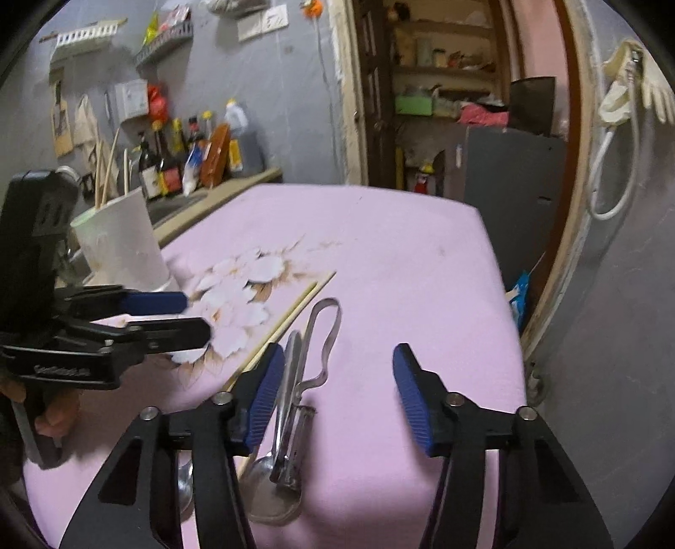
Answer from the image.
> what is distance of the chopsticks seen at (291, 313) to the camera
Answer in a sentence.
Along the camera's viewing axis, the chopsticks seen at (291, 313) are 0.222 m out.
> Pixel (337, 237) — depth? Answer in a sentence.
Pixel (337, 237) sits 0.321 m from the camera.
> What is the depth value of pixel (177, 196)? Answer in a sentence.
Pixel (177, 196) sits 0.685 m from the camera.
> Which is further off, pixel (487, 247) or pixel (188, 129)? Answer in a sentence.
When pixel (487, 247) and pixel (188, 129) are compared by camera distance, the farther is pixel (188, 129).
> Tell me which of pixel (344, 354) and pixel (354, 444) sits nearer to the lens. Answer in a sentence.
Comparing pixel (344, 354) and pixel (354, 444), the smaller distance from the camera belongs to pixel (354, 444).
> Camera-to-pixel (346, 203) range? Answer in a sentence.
Judging by eye, pixel (346, 203) is 0.405 m from the camera.
